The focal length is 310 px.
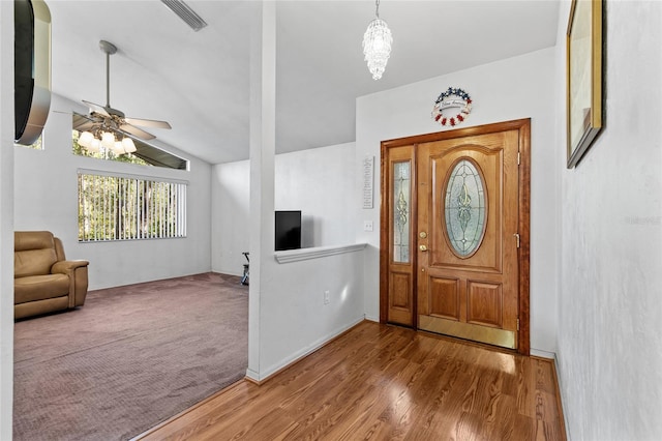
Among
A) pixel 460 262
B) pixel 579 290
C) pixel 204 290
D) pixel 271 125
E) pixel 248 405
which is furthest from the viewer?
pixel 204 290

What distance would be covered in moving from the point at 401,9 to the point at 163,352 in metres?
3.54

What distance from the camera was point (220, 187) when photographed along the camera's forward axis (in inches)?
277

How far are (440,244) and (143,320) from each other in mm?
3552

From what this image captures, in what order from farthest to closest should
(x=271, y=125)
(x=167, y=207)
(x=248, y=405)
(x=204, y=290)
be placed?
(x=167, y=207)
(x=204, y=290)
(x=271, y=125)
(x=248, y=405)

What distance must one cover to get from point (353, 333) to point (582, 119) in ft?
8.68

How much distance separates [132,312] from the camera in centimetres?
409

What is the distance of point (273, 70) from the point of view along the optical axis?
2408 millimetres

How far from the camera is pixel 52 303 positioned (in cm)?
392

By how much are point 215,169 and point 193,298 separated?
3390 mm

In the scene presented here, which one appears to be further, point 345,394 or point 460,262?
point 460,262

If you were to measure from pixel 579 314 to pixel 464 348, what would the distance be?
171 centimetres

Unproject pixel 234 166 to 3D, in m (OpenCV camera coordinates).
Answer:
(-2.10, -1.18, 6.74)

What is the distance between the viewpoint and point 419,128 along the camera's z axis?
10.7 feet

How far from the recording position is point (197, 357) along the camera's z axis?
2.73 m

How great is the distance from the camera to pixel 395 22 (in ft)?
8.38

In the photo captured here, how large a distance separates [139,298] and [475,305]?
470 cm

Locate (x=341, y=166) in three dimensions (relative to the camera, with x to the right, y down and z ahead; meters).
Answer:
(0.18, -0.89, 5.07)

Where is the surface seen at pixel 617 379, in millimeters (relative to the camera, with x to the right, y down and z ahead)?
(718, 399, 781)

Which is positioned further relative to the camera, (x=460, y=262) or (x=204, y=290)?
(x=204, y=290)

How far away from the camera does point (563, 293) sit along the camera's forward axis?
81.6 inches

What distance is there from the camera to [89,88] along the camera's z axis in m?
4.62

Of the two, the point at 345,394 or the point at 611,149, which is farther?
the point at 345,394
